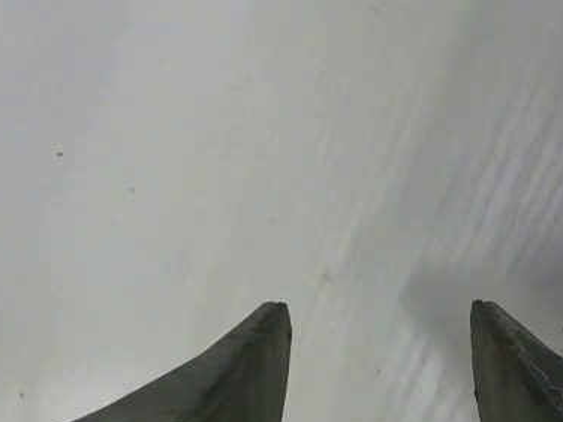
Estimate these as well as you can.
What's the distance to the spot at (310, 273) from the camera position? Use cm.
About 19.3 cm
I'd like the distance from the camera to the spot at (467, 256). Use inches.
About 6.3 in
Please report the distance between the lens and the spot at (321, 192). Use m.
About 0.191 m
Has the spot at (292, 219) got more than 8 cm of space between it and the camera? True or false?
True
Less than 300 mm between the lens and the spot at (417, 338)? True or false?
True
